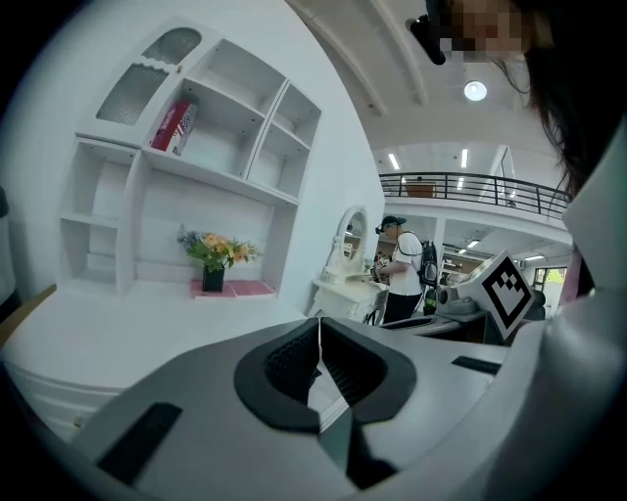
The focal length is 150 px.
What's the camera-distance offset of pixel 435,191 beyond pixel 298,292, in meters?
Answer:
About 1.83 m
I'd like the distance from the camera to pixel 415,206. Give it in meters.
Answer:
About 3.24 m
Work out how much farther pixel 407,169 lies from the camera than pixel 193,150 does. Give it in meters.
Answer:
About 3.61 m
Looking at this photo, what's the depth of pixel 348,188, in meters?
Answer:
About 1.41 m
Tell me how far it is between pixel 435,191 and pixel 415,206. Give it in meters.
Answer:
About 0.69 m
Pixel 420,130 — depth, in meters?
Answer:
About 3.06 m
